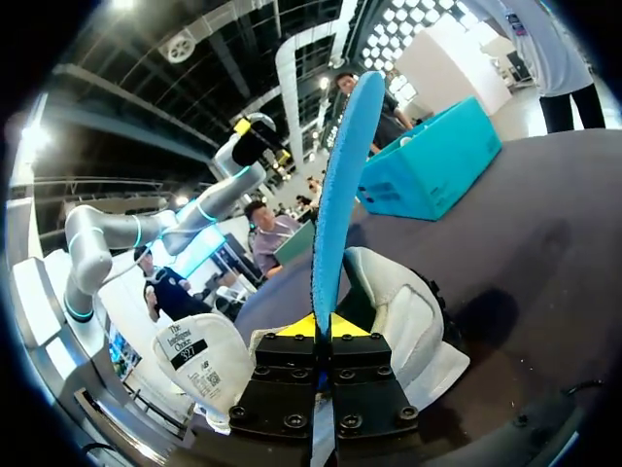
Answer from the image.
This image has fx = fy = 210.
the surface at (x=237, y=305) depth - 329.6 centimeters
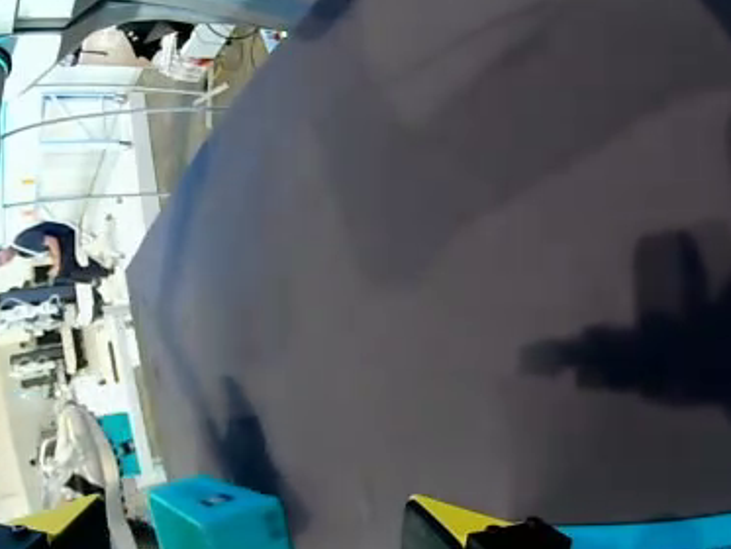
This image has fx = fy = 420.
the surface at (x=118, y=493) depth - 40.9 centimeters
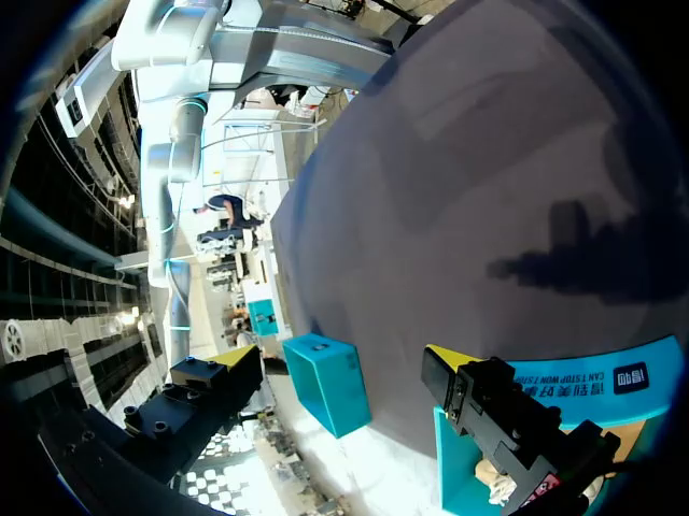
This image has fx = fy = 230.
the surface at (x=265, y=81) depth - 61.8 centimeters
